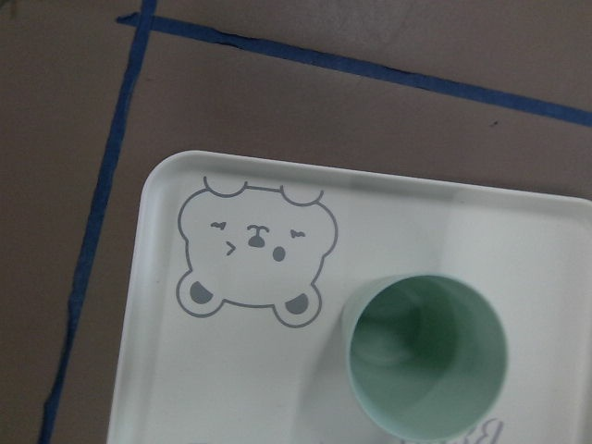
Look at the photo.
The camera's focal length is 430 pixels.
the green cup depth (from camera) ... 26.0 centimeters
